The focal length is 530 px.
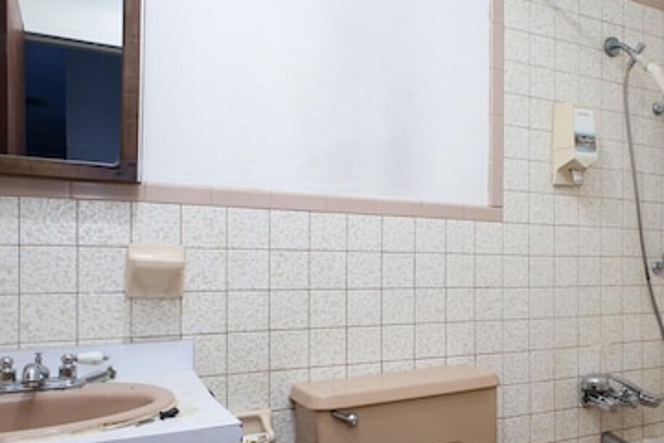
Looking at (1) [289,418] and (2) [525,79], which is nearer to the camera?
(1) [289,418]

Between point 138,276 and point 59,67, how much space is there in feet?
1.67

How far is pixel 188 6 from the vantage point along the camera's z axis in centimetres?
144

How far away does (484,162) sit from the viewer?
1.68 metres

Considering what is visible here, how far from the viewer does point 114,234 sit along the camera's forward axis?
134 cm

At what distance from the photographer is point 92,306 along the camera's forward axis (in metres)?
1.31

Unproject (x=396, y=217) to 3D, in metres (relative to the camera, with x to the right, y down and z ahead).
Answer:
(0.20, -0.01, 1.56)

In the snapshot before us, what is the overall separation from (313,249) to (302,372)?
0.34 meters

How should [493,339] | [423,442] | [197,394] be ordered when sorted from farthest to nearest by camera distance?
[493,339] → [423,442] → [197,394]

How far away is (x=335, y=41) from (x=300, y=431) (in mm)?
1075

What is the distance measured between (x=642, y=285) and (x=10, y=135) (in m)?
2.01

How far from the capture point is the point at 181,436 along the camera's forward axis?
0.84 meters

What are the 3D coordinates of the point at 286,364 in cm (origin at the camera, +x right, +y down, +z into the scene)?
(-12, 39, 143)

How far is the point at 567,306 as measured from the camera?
172cm

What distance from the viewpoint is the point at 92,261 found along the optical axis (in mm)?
1323

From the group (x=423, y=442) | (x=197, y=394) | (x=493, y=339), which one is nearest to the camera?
(x=197, y=394)

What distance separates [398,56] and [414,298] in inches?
28.6

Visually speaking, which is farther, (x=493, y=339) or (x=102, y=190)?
(x=493, y=339)

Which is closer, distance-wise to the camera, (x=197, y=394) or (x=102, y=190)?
(x=197, y=394)

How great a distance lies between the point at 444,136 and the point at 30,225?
1101 millimetres

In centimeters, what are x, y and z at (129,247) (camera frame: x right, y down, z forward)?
(-47, 7, 134)

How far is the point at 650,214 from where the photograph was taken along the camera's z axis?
1.88 m

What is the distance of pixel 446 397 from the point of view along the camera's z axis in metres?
1.36
